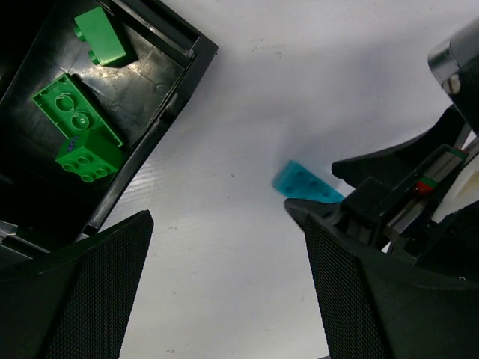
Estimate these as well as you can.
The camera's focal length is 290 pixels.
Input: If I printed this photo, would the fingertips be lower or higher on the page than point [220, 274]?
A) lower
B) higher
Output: B) higher
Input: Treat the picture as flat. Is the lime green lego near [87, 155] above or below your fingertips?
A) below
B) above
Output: B) above
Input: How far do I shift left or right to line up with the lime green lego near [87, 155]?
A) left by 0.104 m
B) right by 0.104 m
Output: A) left by 0.104 m
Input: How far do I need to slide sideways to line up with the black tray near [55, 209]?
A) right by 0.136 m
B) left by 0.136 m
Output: B) left by 0.136 m
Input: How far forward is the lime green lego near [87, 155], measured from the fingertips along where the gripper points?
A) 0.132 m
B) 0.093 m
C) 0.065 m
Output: C) 0.065 m
